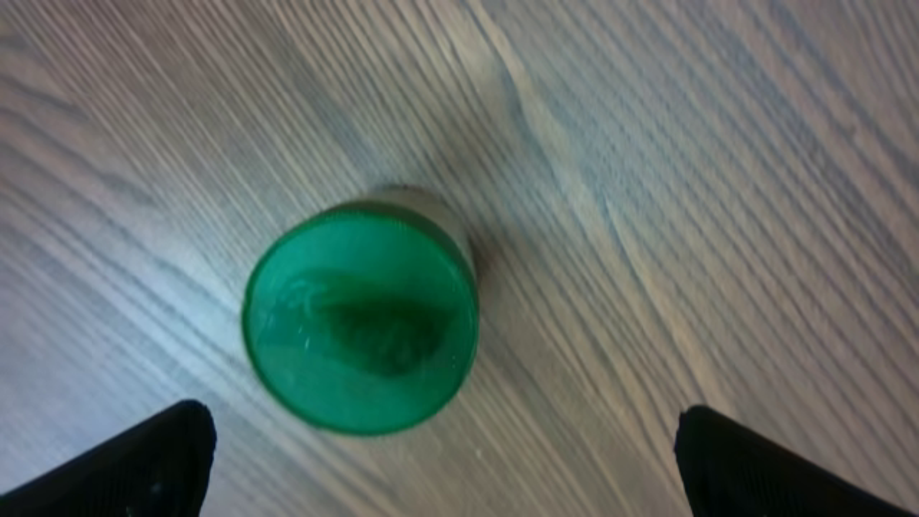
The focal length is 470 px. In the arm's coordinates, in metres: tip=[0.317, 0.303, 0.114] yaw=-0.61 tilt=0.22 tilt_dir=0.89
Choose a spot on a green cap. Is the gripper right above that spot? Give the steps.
Green cap: pixel (362, 303)
Going straight down, the gripper lands at: (453, 359)
Error right in the image ≈ -0.024 m
Error up in the image ≈ 0.016 m
Image right, in the arm's axes = (cos(yaw), sin(yaw)) = (cos(-0.61), sin(-0.61)) = (0.820, -0.573)
Image up, in the arm's axes = (-sin(yaw), cos(yaw)) = (0.573, 0.820)
Move = error right × image right + error up × image up = -0.024 × (0.820, -0.573) + 0.016 × (0.573, 0.820) = (-0.011, 0.027) m
New position = tip + move = (0.317, 0.303) + (-0.011, 0.027) = (0.306, 0.330) m
Length of the move = √((-0.011)² + 0.027²) = 0.029 m
Lined up (within 0.02 m)? 0.029 ≥ 0.02, so no
